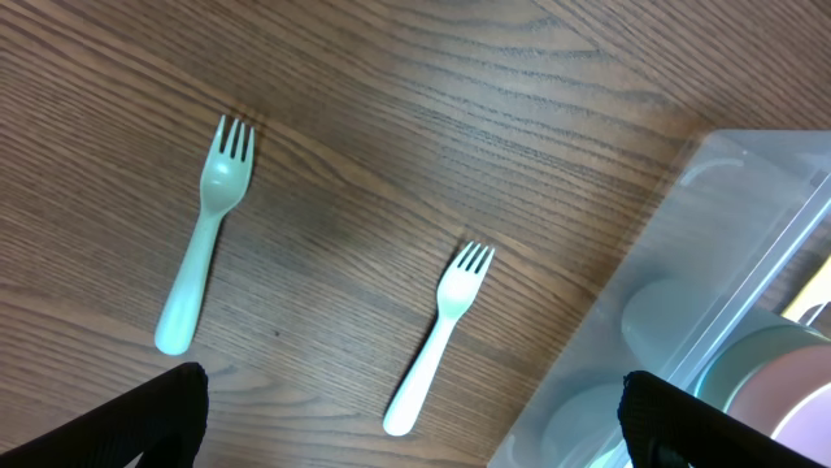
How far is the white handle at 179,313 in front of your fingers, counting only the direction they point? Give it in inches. Approx. 5.5 inches.
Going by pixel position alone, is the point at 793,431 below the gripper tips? Yes.
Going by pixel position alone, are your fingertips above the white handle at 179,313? No.
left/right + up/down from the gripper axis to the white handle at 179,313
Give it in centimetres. Move the gripper 14.6 centimetres to the left and 8.5 centimetres down.
